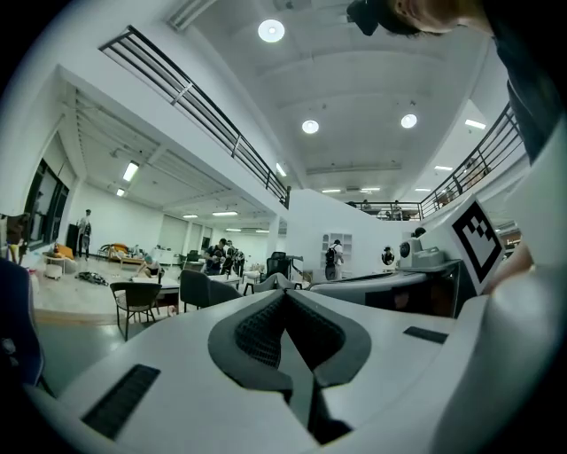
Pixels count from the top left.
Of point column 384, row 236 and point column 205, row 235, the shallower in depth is point column 384, row 236.
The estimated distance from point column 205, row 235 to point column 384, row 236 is 7.64 m.
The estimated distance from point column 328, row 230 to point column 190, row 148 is 4.35 m.
